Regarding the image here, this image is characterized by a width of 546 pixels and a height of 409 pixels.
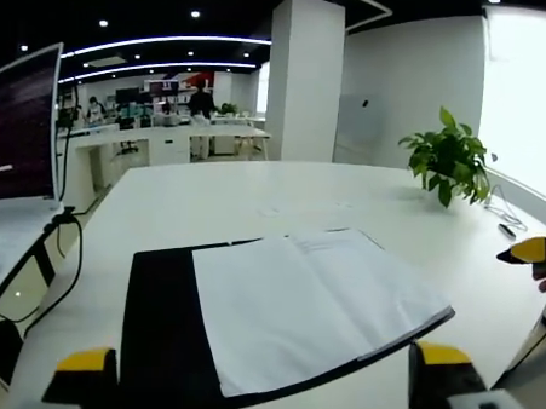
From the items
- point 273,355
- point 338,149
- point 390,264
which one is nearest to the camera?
point 273,355

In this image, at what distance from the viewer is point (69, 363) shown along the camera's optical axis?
0.061 metres

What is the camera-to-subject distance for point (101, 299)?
301 millimetres

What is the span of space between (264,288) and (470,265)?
1.655ft

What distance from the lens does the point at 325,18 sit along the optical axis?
249.7 cm

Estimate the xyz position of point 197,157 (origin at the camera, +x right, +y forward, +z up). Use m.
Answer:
(-1.390, 4.588, 0.894)

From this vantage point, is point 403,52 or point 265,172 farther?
point 403,52

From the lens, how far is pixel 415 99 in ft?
8.251

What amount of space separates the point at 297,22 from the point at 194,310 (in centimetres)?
316.4

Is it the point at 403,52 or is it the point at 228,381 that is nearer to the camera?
the point at 228,381

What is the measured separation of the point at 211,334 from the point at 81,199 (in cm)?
262.2

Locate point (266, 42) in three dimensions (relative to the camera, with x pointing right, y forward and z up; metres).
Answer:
(-0.090, 4.567, 3.401)

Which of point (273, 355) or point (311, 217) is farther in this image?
point (311, 217)

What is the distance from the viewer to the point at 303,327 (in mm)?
296

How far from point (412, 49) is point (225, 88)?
5.015 metres

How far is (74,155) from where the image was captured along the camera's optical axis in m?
1.858

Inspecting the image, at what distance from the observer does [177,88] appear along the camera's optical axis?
452.6cm

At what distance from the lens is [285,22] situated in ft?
8.442

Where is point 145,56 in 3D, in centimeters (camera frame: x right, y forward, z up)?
(-307.6, 502.1, 382.2)

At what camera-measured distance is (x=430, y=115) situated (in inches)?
92.95

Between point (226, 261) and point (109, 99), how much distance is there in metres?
6.314

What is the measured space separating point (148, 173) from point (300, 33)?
2606 millimetres

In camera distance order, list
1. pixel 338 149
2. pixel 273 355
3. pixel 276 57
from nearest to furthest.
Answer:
pixel 273 355
pixel 276 57
pixel 338 149
